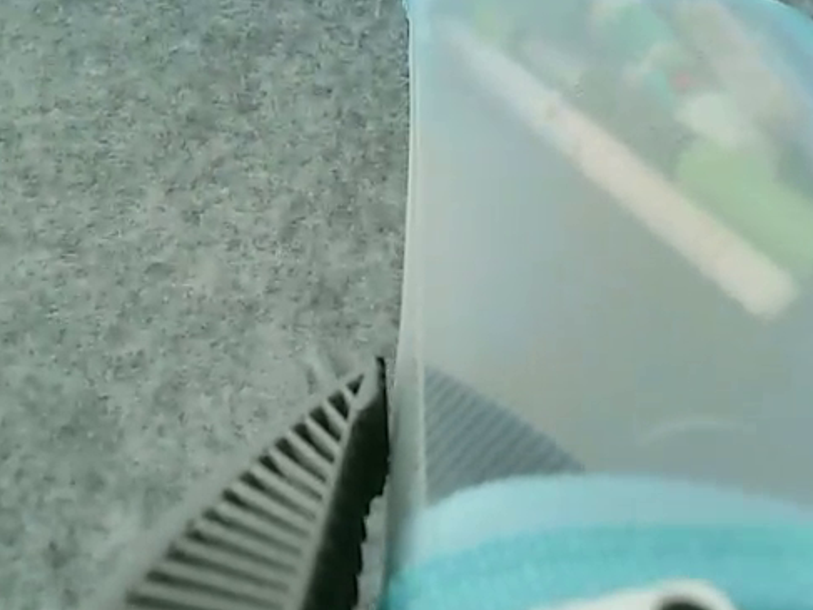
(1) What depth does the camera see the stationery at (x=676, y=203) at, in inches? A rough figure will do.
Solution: 7 inches
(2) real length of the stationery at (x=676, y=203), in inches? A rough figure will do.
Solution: 4 inches
